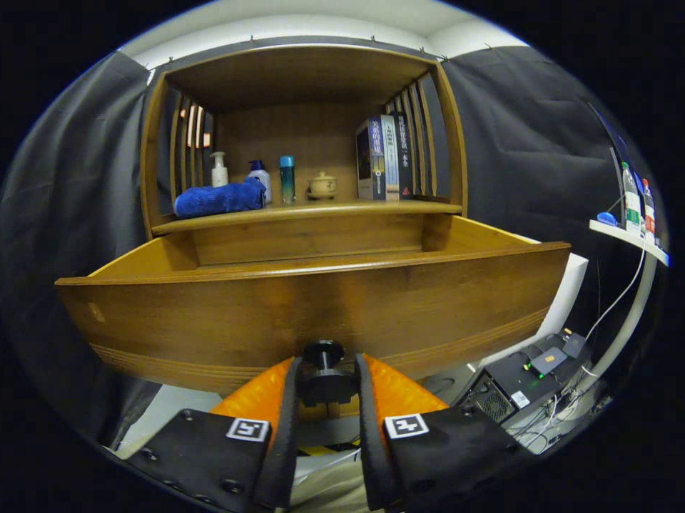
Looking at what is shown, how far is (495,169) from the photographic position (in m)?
1.01

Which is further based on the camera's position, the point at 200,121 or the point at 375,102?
the point at 375,102

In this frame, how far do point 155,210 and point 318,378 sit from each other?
419 millimetres

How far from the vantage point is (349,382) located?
113 millimetres

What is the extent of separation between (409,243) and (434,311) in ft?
1.20

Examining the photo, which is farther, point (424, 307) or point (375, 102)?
point (375, 102)

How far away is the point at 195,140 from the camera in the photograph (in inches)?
17.31

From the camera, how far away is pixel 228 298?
128mm

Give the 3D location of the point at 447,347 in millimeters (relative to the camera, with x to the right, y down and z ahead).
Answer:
(92, 89, 173)

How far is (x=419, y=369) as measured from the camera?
173 mm

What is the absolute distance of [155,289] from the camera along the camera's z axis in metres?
0.12

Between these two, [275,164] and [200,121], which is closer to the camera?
[200,121]

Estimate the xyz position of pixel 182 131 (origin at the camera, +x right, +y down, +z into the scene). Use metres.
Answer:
(-0.363, -0.343, 0.369)

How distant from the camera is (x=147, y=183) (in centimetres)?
28.0

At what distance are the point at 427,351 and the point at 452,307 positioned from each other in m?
0.05

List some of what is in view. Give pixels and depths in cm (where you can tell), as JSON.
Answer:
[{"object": "folded blue towel", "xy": [220, 199], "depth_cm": 38.0}, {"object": "cabinet", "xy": [300, 142], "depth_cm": 62.7}, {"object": "black computer box", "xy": [514, 392]}, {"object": "small lidded ceramic jar", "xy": [322, 186], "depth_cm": 60.7}, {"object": "wooden drawer", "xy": [307, 306], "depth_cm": 13.8}, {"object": "countertop", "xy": [307, 211], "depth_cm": 34.7}]

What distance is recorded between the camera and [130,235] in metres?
0.78

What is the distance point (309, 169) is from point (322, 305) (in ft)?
2.06
